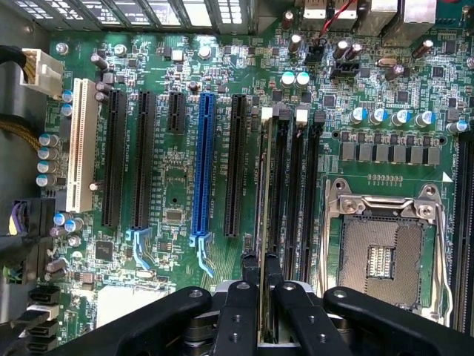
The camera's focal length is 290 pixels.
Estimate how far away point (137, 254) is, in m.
0.183
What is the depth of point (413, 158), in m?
0.178
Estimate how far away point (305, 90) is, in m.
0.188
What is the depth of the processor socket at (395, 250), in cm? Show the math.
Physical span ≈ 7.6 cm
Edges: (320, 246), (444, 254)
Span in pixels = √((444 − 320)² + (254 − 246)²) = 124 px
Distance from the camera = focal length × physical span / span in pixels = 290 × 7.6 / 124 = 17.8 cm
